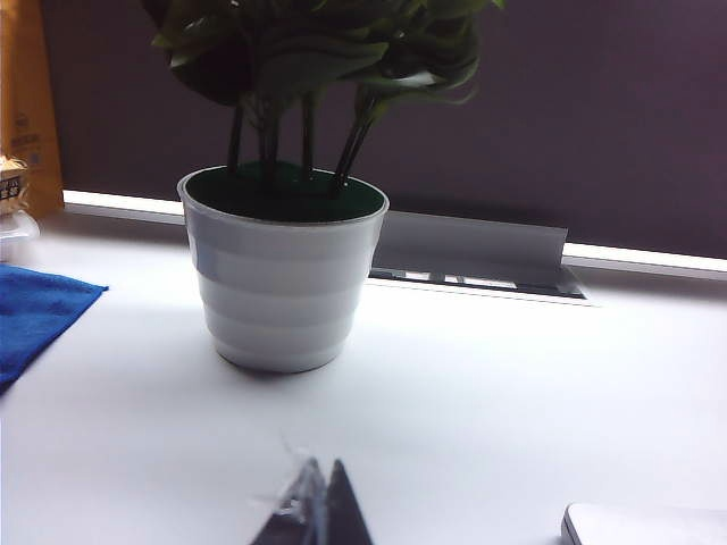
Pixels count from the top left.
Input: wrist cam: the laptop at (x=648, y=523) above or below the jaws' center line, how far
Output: 183 millimeters down
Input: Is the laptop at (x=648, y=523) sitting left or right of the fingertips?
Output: right
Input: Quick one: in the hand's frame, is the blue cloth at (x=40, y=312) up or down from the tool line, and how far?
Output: 167 millimeters down
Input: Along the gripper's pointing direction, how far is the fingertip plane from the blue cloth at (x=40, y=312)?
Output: 308 millimeters
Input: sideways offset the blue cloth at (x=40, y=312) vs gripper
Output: 281 millimeters to the left
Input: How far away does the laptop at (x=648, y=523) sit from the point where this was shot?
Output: 288 millimeters
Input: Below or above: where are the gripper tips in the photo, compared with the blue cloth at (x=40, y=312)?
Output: below
